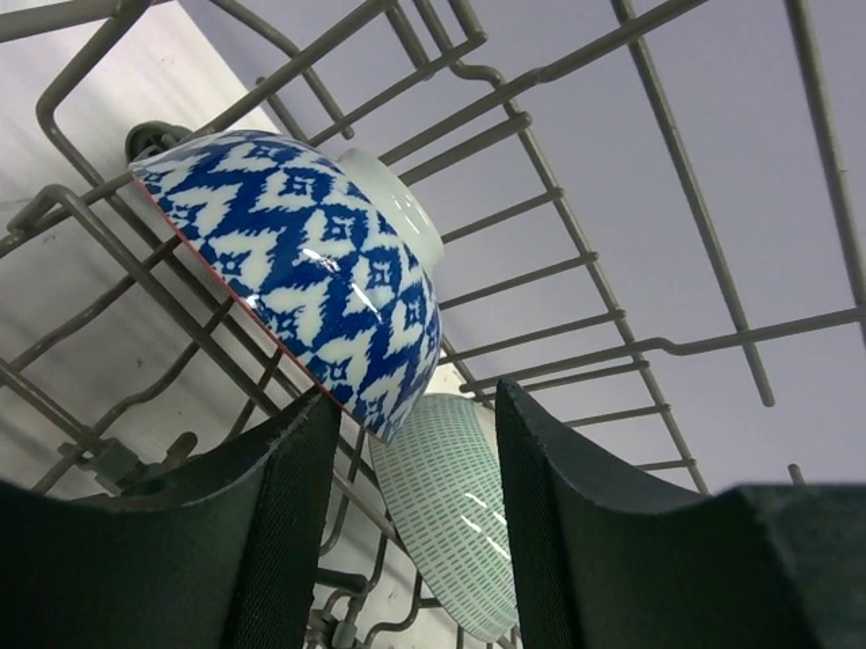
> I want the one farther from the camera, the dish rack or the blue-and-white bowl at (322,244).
the dish rack
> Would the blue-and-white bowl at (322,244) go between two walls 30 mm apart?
no
